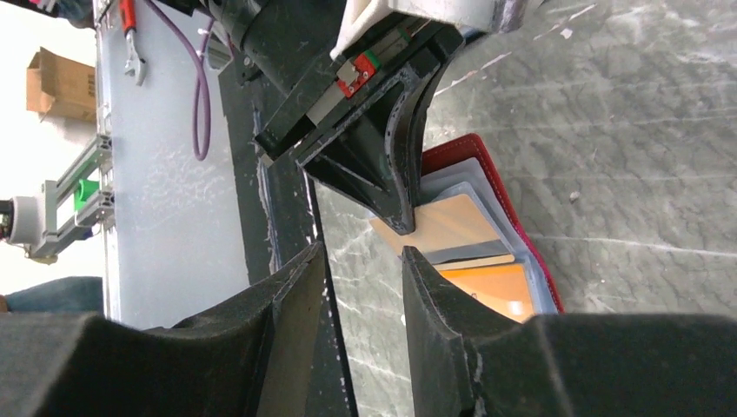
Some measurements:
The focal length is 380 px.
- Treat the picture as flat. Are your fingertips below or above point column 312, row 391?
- above
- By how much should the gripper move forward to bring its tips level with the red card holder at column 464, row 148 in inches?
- 3.2 inches
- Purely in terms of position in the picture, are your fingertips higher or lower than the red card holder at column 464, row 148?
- lower
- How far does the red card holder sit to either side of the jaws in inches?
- right 2.2 inches
